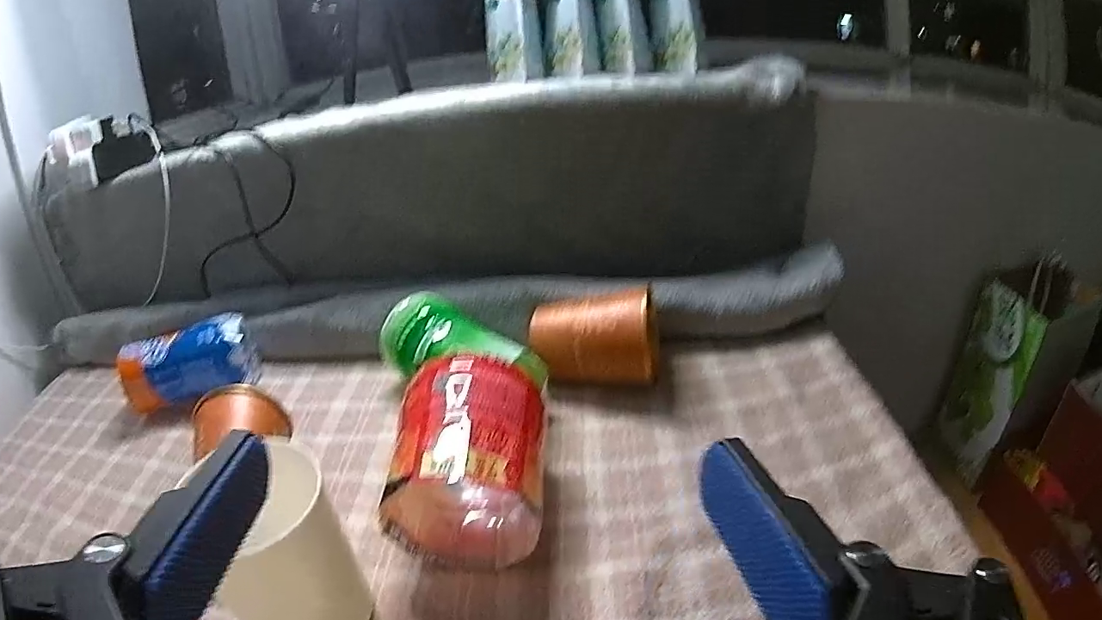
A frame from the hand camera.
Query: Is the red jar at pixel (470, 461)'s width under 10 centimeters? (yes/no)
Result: Yes
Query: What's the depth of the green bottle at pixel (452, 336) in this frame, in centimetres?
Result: 36.0 centimeters
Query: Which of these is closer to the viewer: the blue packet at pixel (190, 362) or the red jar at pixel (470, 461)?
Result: The red jar
